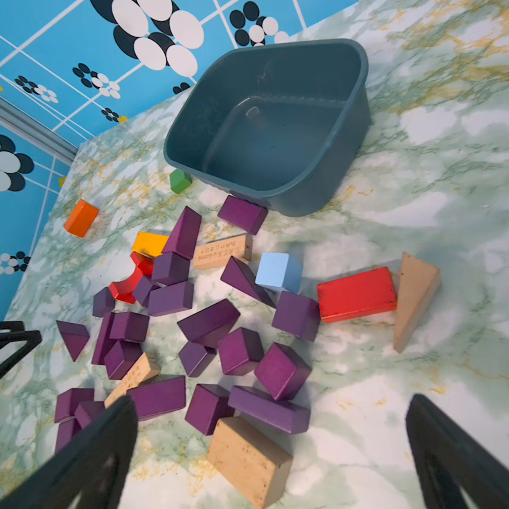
Comparing the light-blue block at (280, 267) and the purple bar at (286, 416), the more distant object is the light-blue block.
The light-blue block at (280, 267) is approximately 4 cm in width.
The scene depth at the red block at (356, 295) is 23 cm.
The tan block at (246, 457) and the light-blue block at (280, 267) are 14 cm apart.
